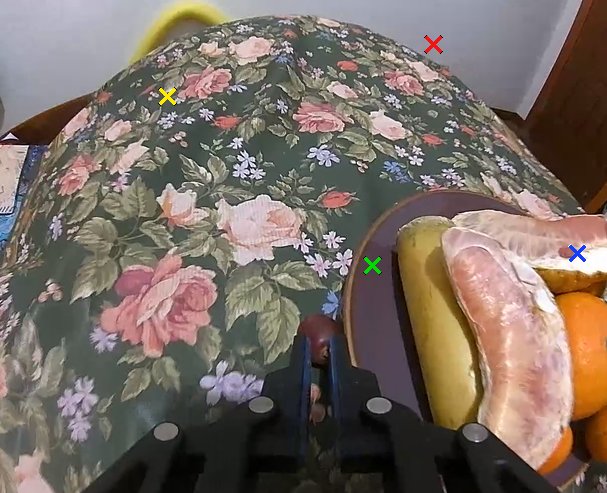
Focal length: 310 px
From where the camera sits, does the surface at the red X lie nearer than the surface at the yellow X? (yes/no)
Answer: No.
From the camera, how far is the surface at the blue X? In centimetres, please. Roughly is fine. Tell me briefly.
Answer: Around 11 centimetres.
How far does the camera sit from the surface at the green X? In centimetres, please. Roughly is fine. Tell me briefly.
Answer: Roughly 15 centimetres.
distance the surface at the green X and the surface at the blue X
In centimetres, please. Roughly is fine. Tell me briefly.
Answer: Roughly 11 centimetres in a straight line.
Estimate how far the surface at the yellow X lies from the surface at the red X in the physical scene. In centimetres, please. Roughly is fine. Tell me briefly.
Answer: Estimated: 150 centimetres.
